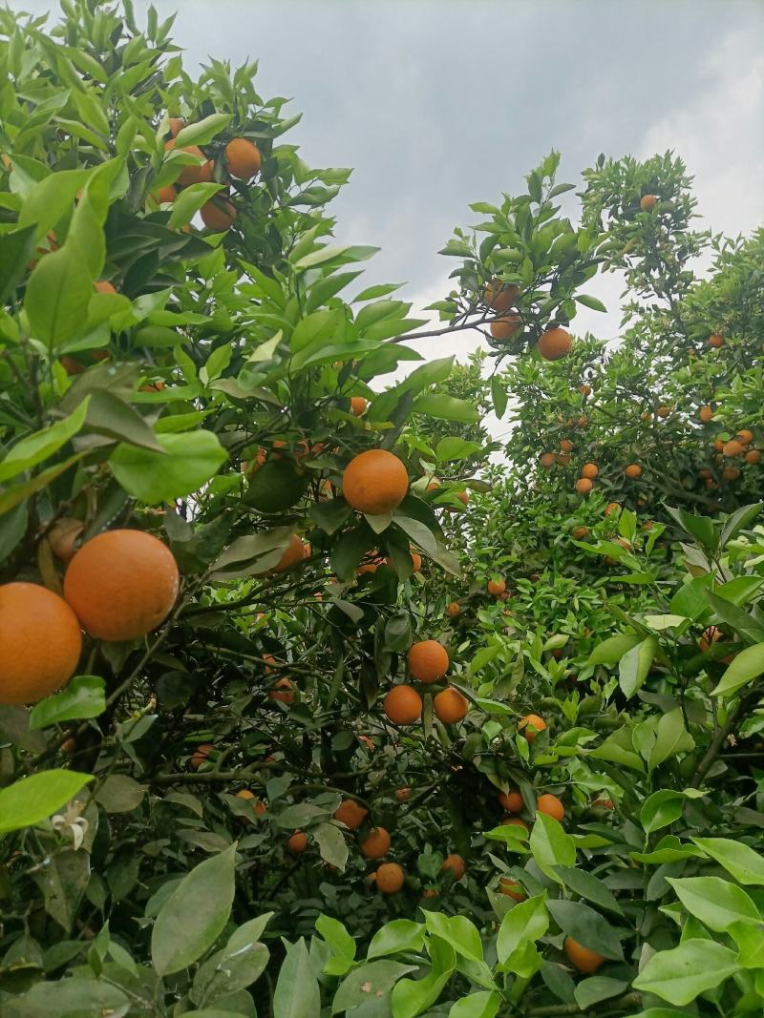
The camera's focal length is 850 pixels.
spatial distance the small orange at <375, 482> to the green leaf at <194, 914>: 0.44 metres.
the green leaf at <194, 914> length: 0.10 metres.
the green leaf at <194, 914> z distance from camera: 0.56 metres.
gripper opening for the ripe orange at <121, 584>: 0.07 metres.
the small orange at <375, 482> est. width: 0.07 metres.
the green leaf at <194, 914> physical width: 0.04 metres.
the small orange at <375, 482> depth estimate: 0.86 metres.
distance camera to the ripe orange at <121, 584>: 0.54 metres.
